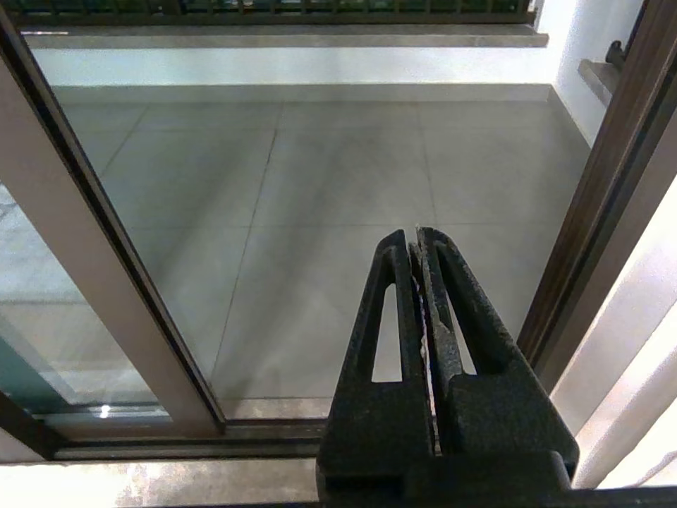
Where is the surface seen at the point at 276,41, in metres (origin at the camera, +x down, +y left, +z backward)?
(-0.839, 0.242, -1.828)

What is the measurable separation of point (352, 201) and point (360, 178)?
0.121m

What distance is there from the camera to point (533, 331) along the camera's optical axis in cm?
71.2

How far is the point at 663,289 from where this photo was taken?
43.3cm

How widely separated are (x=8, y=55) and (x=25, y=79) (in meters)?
0.022

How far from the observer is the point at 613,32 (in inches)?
58.38

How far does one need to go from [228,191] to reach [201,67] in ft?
2.303

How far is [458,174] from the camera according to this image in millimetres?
1549

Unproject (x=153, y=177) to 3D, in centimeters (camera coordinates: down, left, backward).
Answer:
(-26.5, 63.4, -163.5)

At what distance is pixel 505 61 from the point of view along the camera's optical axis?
183.5 cm

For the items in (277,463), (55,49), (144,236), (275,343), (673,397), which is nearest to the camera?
(673,397)

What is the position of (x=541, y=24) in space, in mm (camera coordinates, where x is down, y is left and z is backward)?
(-922, -817, -1752)

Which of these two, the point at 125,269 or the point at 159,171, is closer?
the point at 125,269

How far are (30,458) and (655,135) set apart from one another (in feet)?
3.974

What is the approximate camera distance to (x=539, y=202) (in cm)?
142.8

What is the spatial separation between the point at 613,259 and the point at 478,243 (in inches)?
33.55

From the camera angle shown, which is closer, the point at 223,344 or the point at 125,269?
the point at 125,269

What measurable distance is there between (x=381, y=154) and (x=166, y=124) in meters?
0.867

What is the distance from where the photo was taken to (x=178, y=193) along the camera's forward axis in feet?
5.146

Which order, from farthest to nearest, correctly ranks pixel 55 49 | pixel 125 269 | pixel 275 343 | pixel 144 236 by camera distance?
pixel 55 49 > pixel 144 236 > pixel 275 343 > pixel 125 269

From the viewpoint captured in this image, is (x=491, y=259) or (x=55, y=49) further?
(x=55, y=49)

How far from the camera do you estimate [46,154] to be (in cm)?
49.1

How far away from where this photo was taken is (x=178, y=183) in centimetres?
160.3
